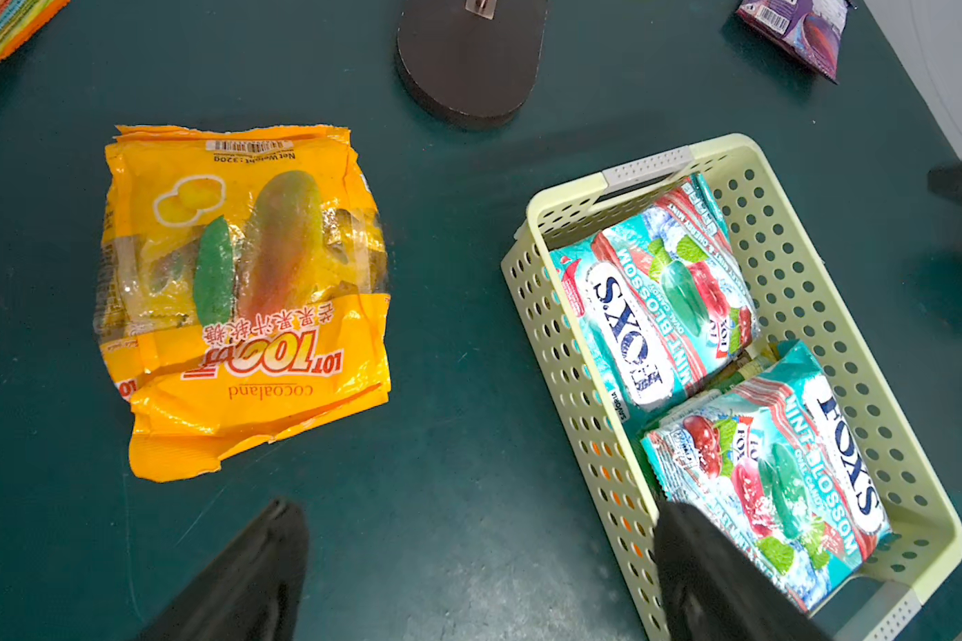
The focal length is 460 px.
Compared with the fingertips, the orange-yellow candy bag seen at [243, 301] sits off to the side by 5.1 inches to the left.
The axial distance from the jaws to the basket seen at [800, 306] is 9.2 inches.
Moving straight along its axis, the tool tip reaches the level of the orange-yellow candy bag after 6.1 inches.
Seen from the wrist camera, the basket is offset from the fingertips by 9.4 inches to the right.
